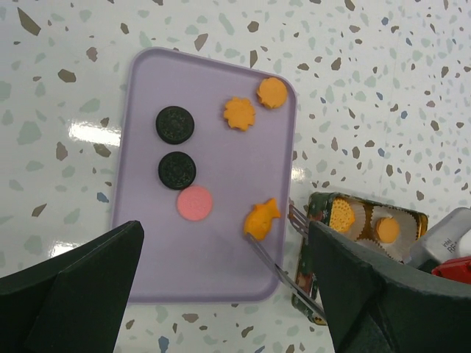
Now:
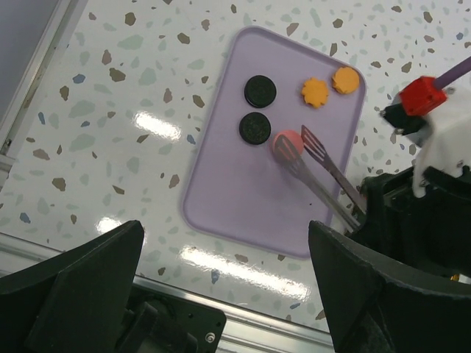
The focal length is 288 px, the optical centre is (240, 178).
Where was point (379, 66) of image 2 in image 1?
[307, 68]
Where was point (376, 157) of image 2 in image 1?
[320, 170]
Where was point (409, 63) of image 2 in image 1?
[338, 59]
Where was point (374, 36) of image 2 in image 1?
[296, 35]
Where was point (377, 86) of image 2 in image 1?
[308, 91]
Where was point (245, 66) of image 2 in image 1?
[152, 97]
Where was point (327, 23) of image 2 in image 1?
[241, 29]
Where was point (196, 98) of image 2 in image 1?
[99, 146]
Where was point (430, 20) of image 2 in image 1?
[352, 8]
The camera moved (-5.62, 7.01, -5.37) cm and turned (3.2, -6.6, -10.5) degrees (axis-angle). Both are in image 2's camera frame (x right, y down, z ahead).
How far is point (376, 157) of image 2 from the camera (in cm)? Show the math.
In image 1: (320, 170)
Lens distortion: small
Corrected for the turn = (320, 170) rotated by (-3.2, 6.6, 10.5) degrees = (356, 204)
Shift in y = 204 − 157 = 47 px
Pixels from centre = 204 − 178 = 26 px
Depth = (focal length × move down − pixels from centre × move ahead) ÷ shift = (288 × 7.01 − 26 × (-5.37)) ÷ 47 = (2018.88 − (-139.62)) ÷ 47 = 2158.5 ÷ 47 = 45.9 cm
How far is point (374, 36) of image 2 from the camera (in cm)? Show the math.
In image 1: (296, 35)
Lens distortion: small
Corrected for the turn = (296, 35) rotated by (-3.2, 6.6, 10.5) degrees = (354, 66)
Shift in y = 66 − 36 = 30 px
Pixels from centre = 66 − 178 = -112 px
Depth = (focal length × move down − pixels from centre × move ahead) ÷ shift = (288 × 7.01 − (-112) × (-5.37)) ÷ 30 = (2018.88 − 601.44) ÷ 30 = 1417.44 ÷ 30 = 47.2 cm
